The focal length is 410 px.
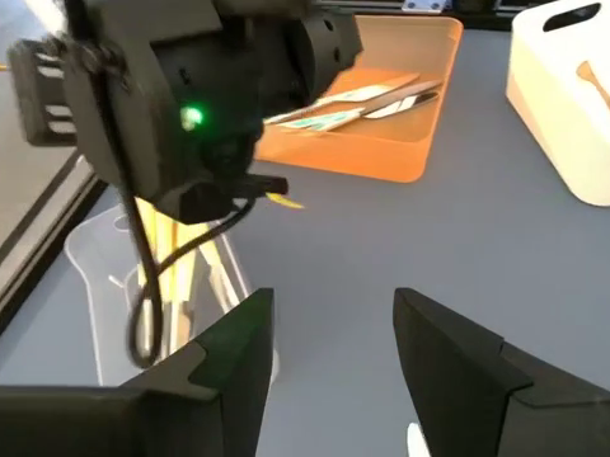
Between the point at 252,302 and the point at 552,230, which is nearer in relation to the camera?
the point at 252,302

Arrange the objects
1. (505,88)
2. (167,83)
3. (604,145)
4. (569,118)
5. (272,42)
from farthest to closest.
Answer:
(505,88), (569,118), (604,145), (272,42), (167,83)

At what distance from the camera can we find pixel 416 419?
30.9 centimetres

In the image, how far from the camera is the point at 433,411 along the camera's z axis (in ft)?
0.271

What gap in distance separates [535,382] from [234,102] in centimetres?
14.3

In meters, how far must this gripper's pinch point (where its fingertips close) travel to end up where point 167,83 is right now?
0.097

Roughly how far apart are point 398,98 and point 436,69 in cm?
5.8

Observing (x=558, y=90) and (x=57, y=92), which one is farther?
(x=558, y=90)

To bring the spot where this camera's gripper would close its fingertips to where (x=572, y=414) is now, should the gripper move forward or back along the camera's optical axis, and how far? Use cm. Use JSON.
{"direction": "back", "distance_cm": 6.2}

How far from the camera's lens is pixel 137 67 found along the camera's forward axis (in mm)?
137

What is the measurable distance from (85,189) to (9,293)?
14.1cm

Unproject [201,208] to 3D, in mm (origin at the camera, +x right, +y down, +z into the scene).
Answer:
(-46, -9, 181)

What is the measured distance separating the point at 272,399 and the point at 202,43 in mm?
278

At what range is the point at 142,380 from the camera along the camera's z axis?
0.059 meters

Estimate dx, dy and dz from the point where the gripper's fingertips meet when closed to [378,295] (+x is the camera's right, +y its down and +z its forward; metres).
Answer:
(0.057, 0.039, 0.256)

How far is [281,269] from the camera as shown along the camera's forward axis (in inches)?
15.65

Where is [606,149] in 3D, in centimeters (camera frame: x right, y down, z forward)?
(23.2, -6.1, 32.0)

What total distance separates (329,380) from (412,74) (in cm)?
36.6

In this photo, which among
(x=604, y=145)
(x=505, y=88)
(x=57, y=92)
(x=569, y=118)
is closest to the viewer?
(x=57, y=92)

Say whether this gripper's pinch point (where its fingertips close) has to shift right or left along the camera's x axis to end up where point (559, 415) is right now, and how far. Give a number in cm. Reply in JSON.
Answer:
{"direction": "right", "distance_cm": 2.3}

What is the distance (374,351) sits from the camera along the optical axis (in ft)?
1.118

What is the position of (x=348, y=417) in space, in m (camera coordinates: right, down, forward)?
(0.034, 0.147, 0.318)

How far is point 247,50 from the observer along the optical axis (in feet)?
0.553

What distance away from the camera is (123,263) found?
0.409 meters

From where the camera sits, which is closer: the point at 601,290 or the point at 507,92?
the point at 601,290

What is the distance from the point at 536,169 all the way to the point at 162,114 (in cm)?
37.7

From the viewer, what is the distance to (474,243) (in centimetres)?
37.4
